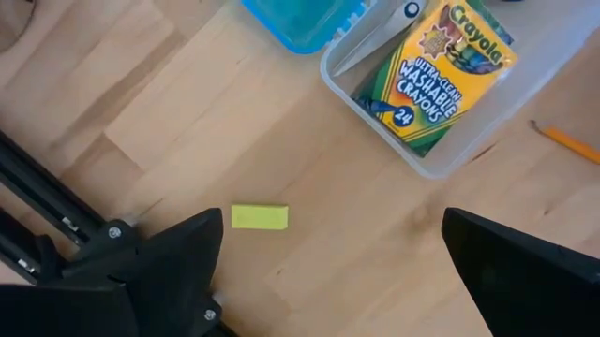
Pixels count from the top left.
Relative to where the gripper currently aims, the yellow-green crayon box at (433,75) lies eight centimetres right and five centimetres up.
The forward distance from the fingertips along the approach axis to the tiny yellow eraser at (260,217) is fifteen centimetres.
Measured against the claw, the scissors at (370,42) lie right.
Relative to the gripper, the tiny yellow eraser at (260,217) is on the left.
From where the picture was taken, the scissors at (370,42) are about twenty-four centimetres away.
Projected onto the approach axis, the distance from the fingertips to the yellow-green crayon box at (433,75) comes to thirteen centimetres.
